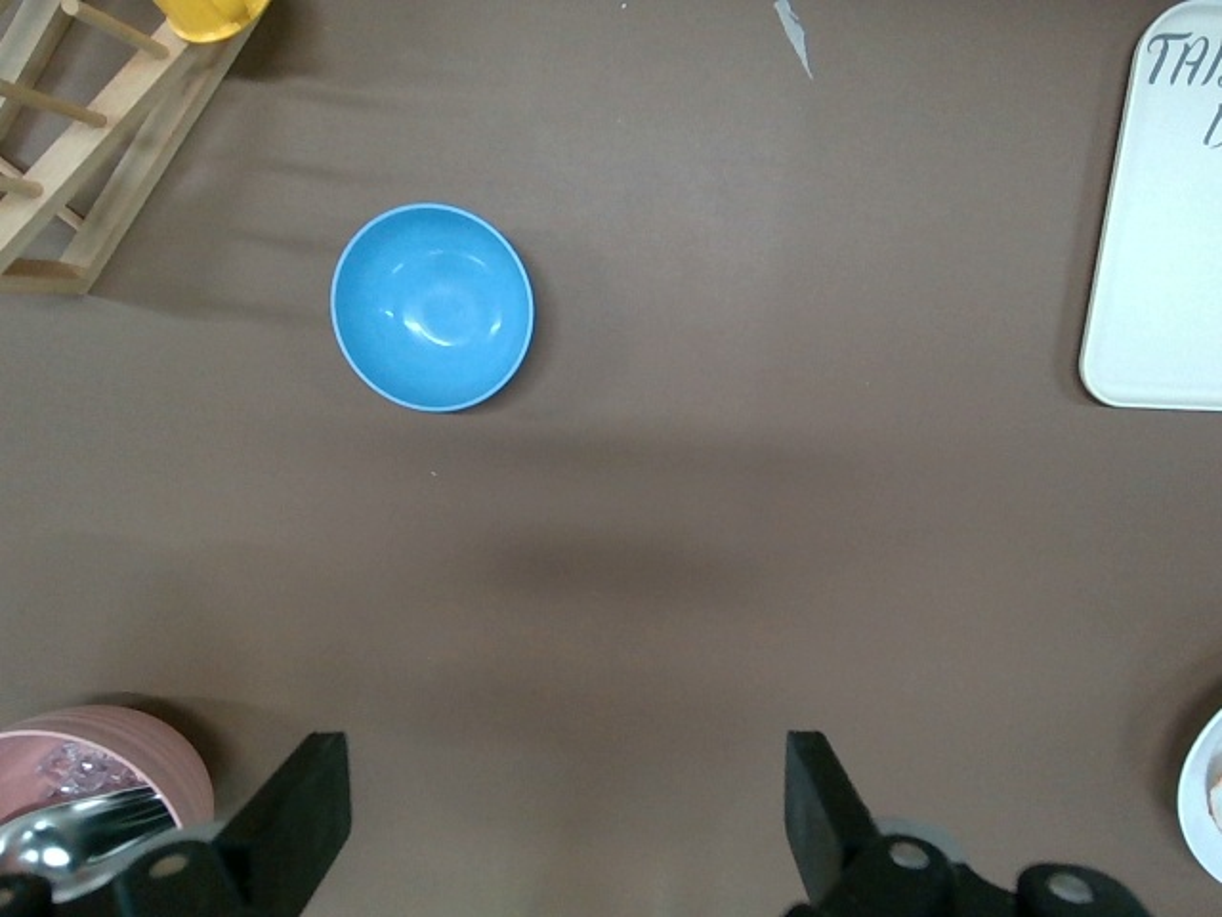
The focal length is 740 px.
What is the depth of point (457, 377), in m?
0.53
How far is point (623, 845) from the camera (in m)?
0.63
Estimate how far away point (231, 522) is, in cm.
58.1
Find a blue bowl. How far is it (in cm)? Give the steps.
Location: (432, 304)
Edge pixels: (433, 205), (433, 411)
Apparent size = 411 − 205 = 206 px
Real size ≈ 13.8 cm
Depth = focal length × real size ÷ apparent size = 740 × 13.8 ÷ 206 = 49.6 cm
